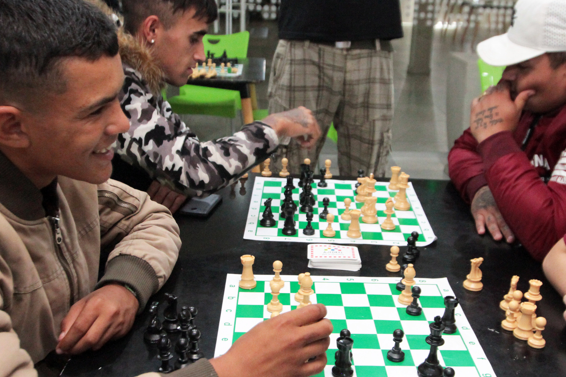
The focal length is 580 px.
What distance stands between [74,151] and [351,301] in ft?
2.25

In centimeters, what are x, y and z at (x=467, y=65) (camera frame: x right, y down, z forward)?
(145, -97, 455)

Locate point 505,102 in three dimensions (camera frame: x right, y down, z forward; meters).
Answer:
(0.76, -0.29, 1.96)

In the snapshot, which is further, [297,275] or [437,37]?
[437,37]

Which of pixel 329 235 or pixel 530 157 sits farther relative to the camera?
pixel 530 157

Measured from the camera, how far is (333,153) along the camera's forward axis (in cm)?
526

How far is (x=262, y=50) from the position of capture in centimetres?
573

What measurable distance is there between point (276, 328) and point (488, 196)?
1.14 m

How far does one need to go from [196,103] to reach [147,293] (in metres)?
3.49

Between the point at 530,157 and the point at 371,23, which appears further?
the point at 371,23

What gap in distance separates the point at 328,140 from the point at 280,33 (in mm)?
2607

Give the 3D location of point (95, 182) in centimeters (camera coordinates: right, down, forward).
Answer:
(-41, -1, 127)

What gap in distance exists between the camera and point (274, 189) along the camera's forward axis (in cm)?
204

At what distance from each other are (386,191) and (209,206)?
0.66 meters

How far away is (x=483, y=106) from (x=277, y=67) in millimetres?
1377

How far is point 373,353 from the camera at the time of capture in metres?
1.14

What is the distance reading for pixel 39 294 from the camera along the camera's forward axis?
3.75ft

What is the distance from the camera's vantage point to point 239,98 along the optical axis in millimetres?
4956

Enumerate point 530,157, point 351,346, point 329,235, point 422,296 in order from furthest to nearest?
point 530,157
point 329,235
point 422,296
point 351,346

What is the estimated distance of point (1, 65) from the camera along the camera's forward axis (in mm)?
1073

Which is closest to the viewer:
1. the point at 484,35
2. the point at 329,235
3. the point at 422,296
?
the point at 422,296

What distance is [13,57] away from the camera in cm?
107

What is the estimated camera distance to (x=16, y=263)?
3.51ft
